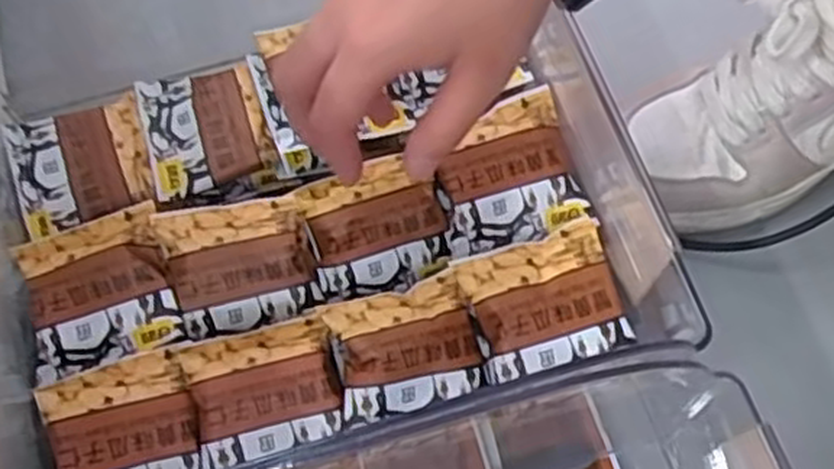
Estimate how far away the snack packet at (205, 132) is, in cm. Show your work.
Edges: (145, 142), (263, 116)
Physical size ≈ 6.3 cm
Size in pixels = √((263 - 145)² + (142 - 116)²) = 121 px
Focal length ≈ 850 px
Distance from the camera = focal length · physical size / size in pixels = 850 · 6.3 / 121 = 44.3 cm
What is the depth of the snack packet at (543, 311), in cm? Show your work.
Edges: (475, 325), (614, 278)
Physical size ≈ 6.5 cm
Size in pixels = √((614 - 475)² + (325 - 278)²) = 147 px
Distance from the camera = focal length · physical size / size in pixels = 850 · 6.5 / 147 = 37.6 cm
